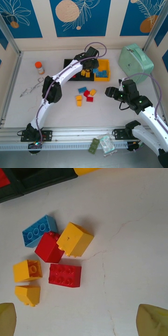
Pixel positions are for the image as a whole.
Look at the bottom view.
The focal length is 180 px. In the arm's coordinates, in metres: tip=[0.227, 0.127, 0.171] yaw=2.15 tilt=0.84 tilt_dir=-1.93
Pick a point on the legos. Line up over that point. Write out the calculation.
Legos: pixel (65, 274)
Going straight down, the gripper lands at: (147, 293)
Gap right in the image: about -0.112 m
Gap up in the image: about 0.024 m
Image right, in the arm's axes = (cos(yaw), sin(yaw)) = (cos(2.15), sin(2.15)) = (-0.547, 0.837)
Image up, in the arm's axes = (-sin(yaw), cos(yaw)) = (-0.837, -0.547)
Move = gap right * image right + gap up * image up = -0.112 * (-0.547, 0.837) + 0.024 * (-0.837, -0.547) = (0.041, -0.107) m
New position = tip + move = (0.227, 0.127) + (0.041, -0.107) = (0.268, 0.020) m
Length of the move = sqrt(0.041^2 + (-0.107)^2) = 0.115 m
Lined up to begin with (within 0.02 m)? 0.115 >= 0.02, so no
